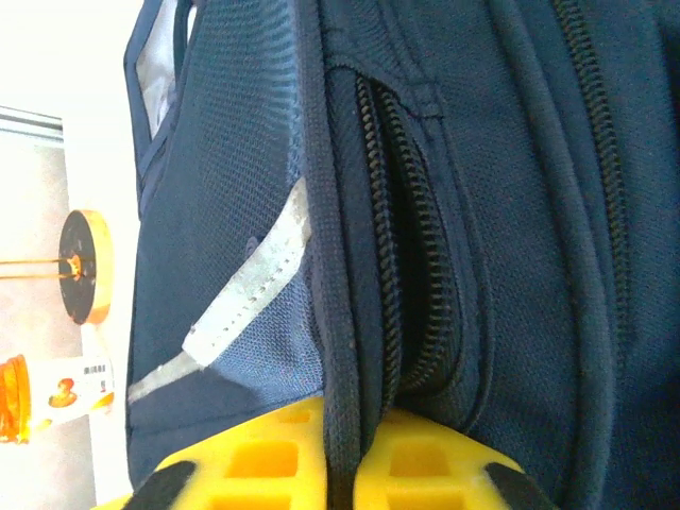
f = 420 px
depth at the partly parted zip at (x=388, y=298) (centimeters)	7.1
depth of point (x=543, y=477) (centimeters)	8.6
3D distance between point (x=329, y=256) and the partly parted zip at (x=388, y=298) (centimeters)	1.3
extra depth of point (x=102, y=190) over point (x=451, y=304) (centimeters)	46.5
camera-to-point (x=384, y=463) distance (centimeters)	6.4
